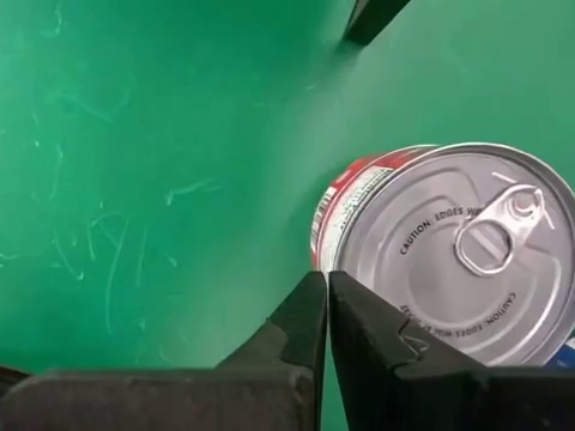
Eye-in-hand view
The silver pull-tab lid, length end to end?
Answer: about 3.1 centimeters
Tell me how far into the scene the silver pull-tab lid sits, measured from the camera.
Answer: about 11.2 centimeters
